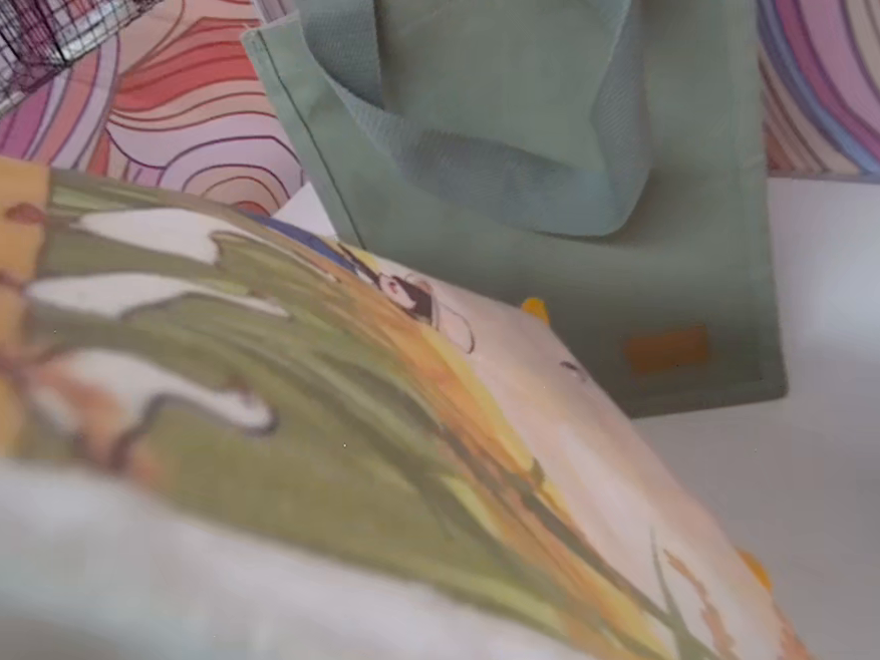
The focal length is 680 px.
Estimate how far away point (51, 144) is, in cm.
71.9
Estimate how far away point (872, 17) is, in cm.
49.1
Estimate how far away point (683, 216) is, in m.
0.39
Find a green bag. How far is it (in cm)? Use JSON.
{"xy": [509, 73], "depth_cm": 35.1}
